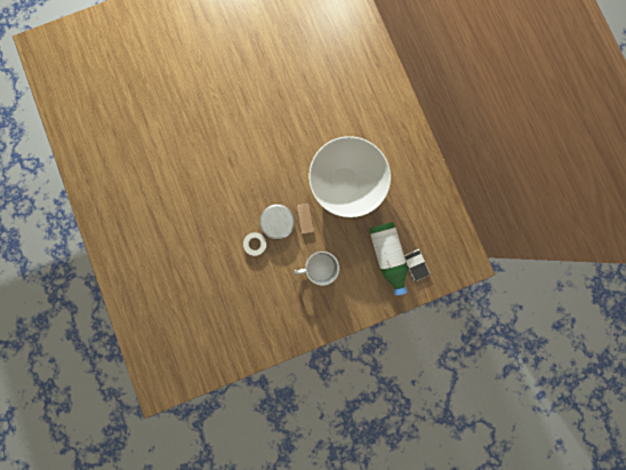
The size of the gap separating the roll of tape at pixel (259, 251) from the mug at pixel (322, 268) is 89 mm.
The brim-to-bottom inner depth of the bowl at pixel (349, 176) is 93 mm.
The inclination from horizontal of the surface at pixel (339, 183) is 0 deg.
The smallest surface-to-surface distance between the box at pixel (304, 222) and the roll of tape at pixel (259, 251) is 91 mm.
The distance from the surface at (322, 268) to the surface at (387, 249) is 165 mm.
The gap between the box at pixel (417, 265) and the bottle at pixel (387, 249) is 10 mm.
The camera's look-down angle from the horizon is 86 deg.
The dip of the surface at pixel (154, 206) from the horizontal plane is 0 deg.
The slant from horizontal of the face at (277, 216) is 0 deg.
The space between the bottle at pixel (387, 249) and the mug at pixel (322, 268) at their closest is 99 mm.
